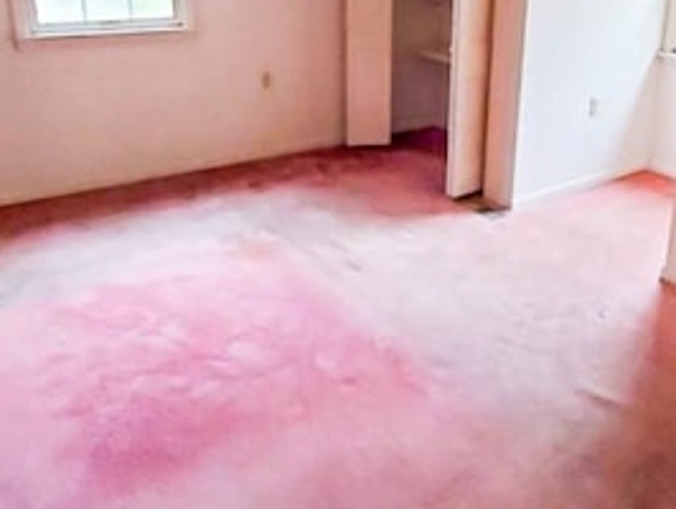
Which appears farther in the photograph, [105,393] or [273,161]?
[273,161]

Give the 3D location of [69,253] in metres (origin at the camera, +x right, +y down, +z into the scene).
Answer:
(-1.25, -0.05, 3.54)

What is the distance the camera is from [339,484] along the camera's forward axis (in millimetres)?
2140

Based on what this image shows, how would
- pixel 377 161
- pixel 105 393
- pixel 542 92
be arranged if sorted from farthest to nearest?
pixel 377 161 > pixel 542 92 > pixel 105 393

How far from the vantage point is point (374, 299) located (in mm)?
3045

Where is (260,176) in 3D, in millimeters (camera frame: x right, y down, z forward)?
(-462, -527, 4427)

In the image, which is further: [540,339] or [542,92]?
[542,92]

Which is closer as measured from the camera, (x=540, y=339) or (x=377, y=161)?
(x=540, y=339)

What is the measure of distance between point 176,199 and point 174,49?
3.04ft

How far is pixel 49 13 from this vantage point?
151 inches

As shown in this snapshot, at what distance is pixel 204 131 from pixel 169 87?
37 cm

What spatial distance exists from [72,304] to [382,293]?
128cm

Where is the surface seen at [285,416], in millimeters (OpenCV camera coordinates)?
(-146, 496, 2415)

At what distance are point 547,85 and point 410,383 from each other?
78.9 inches

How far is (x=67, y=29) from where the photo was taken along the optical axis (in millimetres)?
3880

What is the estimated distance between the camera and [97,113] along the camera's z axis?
4.13 m

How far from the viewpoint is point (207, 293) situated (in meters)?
3.13

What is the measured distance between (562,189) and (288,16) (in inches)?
83.7

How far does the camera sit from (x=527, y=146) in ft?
12.3

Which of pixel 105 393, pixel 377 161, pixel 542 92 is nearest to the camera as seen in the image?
pixel 105 393

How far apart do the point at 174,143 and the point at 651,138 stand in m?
3.14

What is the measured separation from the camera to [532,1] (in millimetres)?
3346

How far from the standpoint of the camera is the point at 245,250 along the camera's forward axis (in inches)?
138
